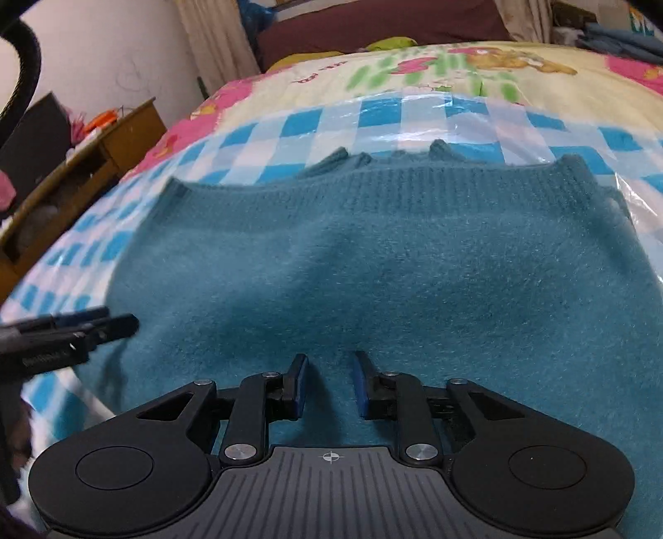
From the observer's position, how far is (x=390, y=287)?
0.150 meters

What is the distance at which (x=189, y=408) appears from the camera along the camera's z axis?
71 mm

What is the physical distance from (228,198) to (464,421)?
26.0 cm

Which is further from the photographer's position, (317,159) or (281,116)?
(281,116)

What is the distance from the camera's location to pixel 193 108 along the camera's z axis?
183.8 cm

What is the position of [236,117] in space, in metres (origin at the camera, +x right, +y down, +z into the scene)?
(-0.211, -0.369, 0.582)

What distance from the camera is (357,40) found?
1.399 meters

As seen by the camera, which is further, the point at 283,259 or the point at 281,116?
the point at 281,116

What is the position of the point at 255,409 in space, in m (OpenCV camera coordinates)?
(-0.020, 0.032, 0.073)

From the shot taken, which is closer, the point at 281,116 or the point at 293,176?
the point at 293,176

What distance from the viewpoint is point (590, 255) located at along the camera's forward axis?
125 millimetres

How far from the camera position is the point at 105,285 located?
0.958 feet

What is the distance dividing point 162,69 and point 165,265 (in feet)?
7.162

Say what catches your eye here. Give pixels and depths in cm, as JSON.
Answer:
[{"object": "sheet", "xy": [290, 125], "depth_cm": 38.3}]

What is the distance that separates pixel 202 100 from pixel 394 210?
2.434m

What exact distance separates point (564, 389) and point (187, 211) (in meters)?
0.315

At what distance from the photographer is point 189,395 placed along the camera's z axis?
0.260 feet

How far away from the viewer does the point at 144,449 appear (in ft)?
0.167
